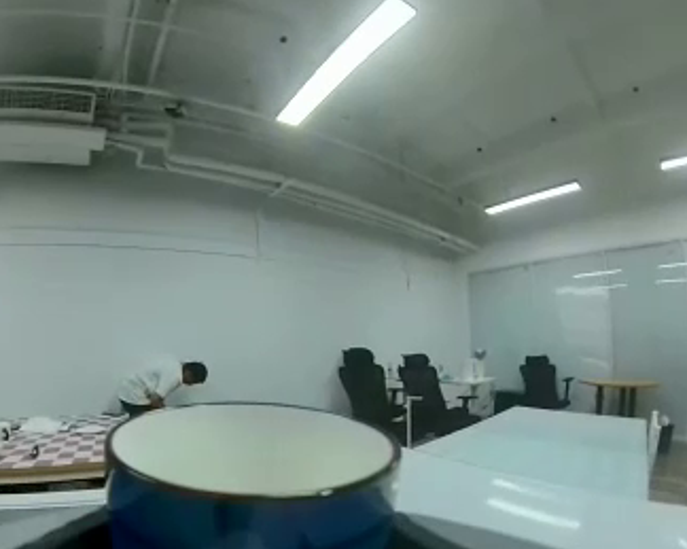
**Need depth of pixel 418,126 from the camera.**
around 4159 mm

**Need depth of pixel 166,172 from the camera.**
around 3025 mm

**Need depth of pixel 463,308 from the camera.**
around 6048 mm

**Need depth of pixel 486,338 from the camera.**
around 5571 mm

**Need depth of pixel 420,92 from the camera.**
around 3552 mm

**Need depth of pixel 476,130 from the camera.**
around 4257 mm

